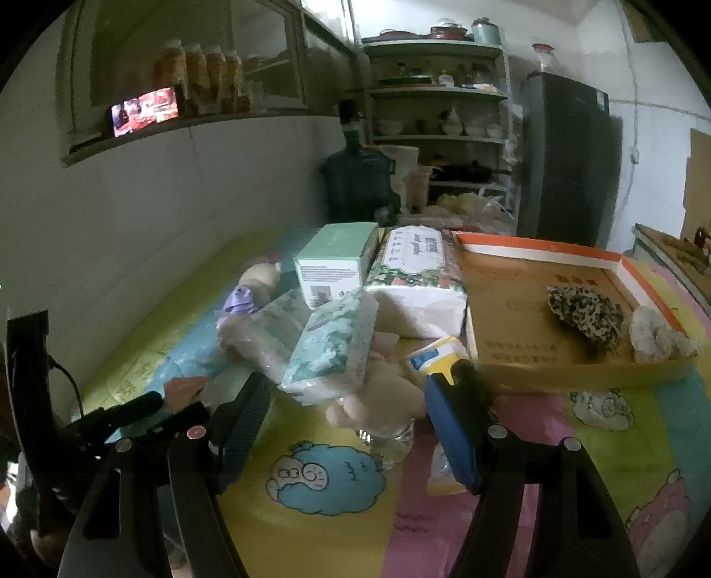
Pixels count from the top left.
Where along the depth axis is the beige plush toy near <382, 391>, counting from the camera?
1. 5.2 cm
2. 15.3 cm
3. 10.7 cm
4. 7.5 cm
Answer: 2. 15.3 cm
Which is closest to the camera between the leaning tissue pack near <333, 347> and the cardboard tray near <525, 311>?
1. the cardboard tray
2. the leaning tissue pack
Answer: 2. the leaning tissue pack
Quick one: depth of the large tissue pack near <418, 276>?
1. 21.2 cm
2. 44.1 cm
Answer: 1. 21.2 cm
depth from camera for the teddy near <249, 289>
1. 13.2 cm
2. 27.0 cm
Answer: 2. 27.0 cm
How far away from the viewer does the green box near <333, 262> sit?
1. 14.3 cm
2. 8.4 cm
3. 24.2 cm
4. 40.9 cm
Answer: 3. 24.2 cm
